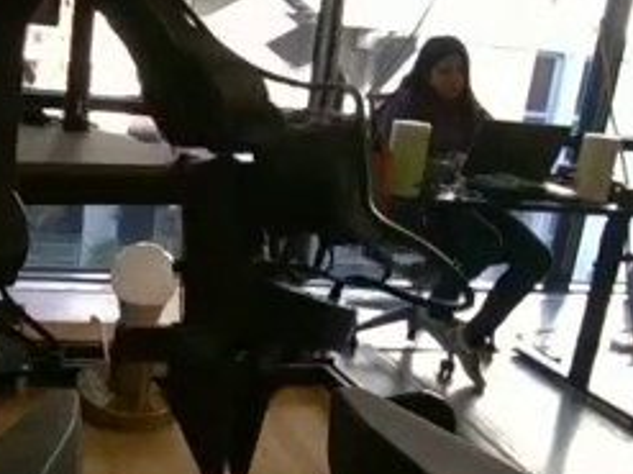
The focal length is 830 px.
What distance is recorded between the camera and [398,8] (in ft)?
13.124

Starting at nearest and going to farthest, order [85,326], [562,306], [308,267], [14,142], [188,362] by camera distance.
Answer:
[188,362]
[308,267]
[14,142]
[85,326]
[562,306]

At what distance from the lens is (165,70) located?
0.540 metres

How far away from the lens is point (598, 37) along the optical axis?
4.466 metres

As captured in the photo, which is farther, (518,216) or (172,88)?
(518,216)

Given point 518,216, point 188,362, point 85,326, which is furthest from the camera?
point 518,216

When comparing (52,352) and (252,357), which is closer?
(252,357)

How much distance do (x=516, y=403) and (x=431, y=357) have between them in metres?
0.434

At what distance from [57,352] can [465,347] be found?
2.876 m

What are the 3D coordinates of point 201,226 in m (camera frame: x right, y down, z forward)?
(-0.076, -0.007, 0.537)

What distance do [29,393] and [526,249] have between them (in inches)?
115.24

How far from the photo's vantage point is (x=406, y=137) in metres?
2.627

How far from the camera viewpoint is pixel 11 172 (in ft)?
2.294

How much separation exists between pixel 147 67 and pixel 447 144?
247.3 centimetres

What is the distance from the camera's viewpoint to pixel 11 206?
707 mm

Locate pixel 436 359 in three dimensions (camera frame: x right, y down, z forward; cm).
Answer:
(47.1, 51.1, 357.4)

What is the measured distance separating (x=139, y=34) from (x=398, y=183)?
2132mm

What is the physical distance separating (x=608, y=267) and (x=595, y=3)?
1633mm

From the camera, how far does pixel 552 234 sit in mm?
4009

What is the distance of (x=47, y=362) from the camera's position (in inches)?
29.72

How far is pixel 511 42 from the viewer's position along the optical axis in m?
4.272

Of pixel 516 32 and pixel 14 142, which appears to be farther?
pixel 516 32

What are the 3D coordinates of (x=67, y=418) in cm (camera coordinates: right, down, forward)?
(-2.8, 2.1, 9.1)
